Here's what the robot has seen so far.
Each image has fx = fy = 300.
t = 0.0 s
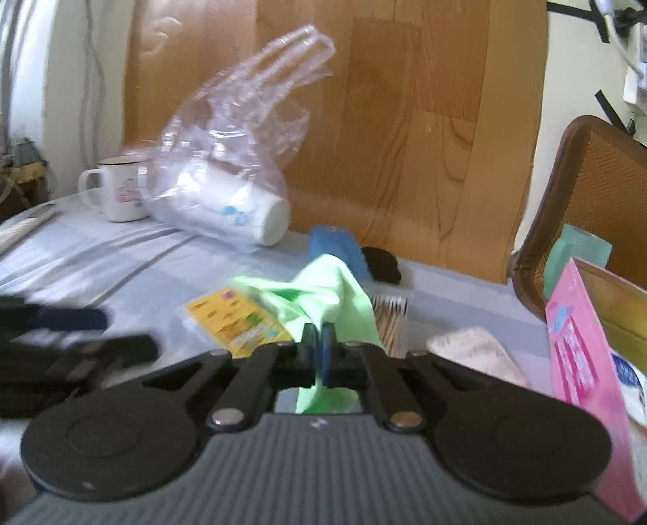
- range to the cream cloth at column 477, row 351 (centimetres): 19.3
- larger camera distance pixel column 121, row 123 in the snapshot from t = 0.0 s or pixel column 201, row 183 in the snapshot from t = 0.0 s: pixel column 121, row 123 in the snapshot from t = 0.0 s
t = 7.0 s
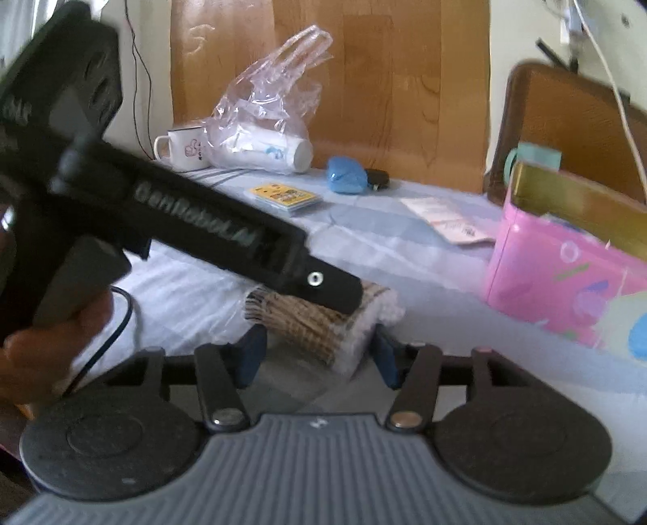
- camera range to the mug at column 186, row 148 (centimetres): 50.1
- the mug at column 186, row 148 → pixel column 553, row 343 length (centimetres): 59.7
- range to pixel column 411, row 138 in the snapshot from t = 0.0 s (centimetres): 35.6
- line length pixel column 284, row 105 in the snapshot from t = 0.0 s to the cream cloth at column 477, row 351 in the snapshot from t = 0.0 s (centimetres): 35.6
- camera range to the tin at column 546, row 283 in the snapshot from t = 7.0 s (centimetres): 14.9
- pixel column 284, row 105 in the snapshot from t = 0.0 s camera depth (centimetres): 35.7
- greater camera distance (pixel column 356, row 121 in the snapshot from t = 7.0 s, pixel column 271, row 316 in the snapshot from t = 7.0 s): pixel column 356, row 121 in the snapshot from t = 7.0 s
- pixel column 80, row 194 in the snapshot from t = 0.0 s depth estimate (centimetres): 43.8
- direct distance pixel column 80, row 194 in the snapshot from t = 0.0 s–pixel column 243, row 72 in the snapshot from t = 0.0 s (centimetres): 39.1
